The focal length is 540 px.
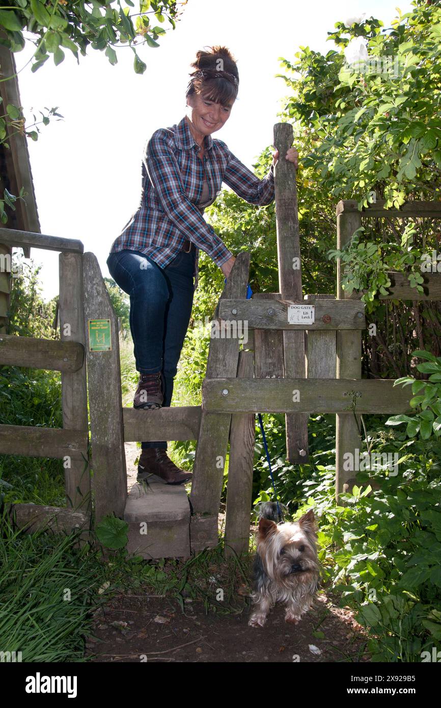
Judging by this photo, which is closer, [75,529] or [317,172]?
[75,529]

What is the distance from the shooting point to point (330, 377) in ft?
12.2

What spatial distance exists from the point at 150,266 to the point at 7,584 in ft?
6.73

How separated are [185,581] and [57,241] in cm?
233

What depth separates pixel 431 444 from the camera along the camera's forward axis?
3410mm

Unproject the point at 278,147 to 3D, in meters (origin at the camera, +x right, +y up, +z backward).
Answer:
(0.39, 1.39, -3.65)

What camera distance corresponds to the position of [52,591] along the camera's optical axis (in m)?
3.01

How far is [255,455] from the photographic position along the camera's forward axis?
5363 mm

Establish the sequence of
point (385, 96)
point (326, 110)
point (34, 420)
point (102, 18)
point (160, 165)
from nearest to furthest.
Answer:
point (102, 18) < point (385, 96) < point (160, 165) < point (326, 110) < point (34, 420)

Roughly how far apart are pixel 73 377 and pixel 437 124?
2576mm

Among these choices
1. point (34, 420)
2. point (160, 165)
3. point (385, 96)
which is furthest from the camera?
point (34, 420)

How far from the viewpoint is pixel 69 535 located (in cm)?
351

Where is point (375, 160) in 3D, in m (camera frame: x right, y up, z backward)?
(0.97, 1.21, -3.40)

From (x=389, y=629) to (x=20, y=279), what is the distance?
27.8ft

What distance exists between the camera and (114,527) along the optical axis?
3.46 metres

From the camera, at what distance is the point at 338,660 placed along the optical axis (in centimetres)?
284

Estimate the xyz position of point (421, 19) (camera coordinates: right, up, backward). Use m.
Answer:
(1.38, 2.29, -3.72)

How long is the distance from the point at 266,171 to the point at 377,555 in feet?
13.3

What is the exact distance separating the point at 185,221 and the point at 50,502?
230 cm

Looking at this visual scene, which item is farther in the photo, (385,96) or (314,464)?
(314,464)

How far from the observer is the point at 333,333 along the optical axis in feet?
12.2

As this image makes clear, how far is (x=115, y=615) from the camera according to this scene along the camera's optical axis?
10.5 ft

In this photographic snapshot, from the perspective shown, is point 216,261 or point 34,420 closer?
point 216,261
